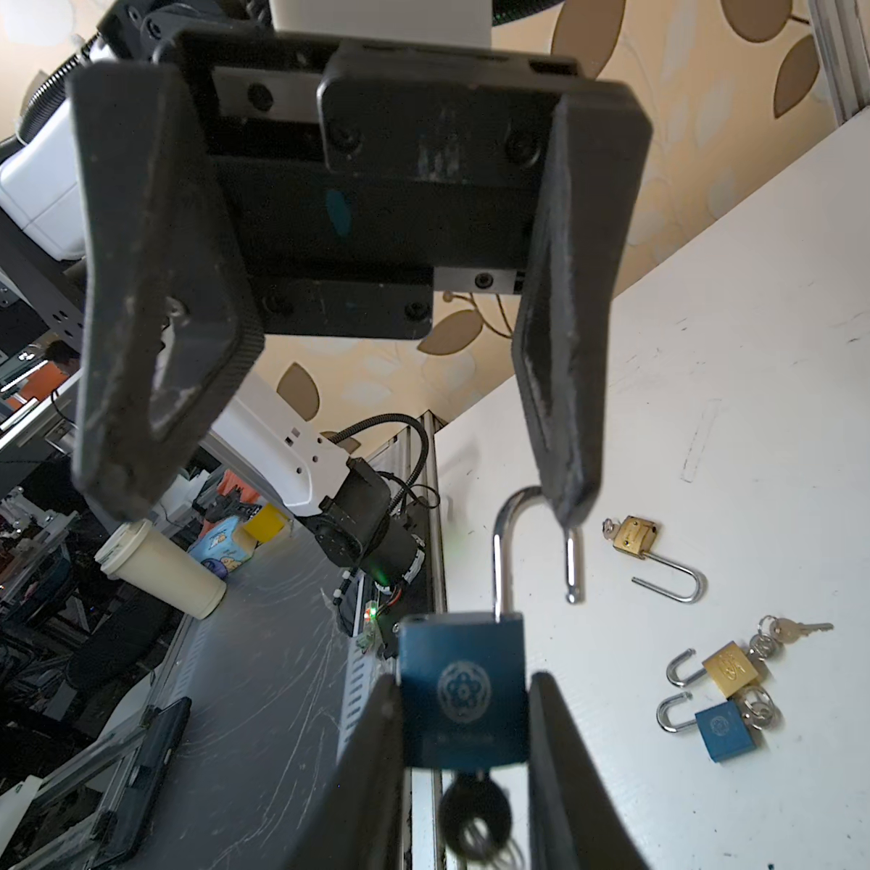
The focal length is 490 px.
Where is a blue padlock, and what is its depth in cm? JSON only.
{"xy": [462, 657], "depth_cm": 8.5}
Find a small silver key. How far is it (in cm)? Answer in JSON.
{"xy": [786, 629], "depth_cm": 29.8}
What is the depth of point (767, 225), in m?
0.588
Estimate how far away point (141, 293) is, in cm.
8.5
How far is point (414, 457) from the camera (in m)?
0.755
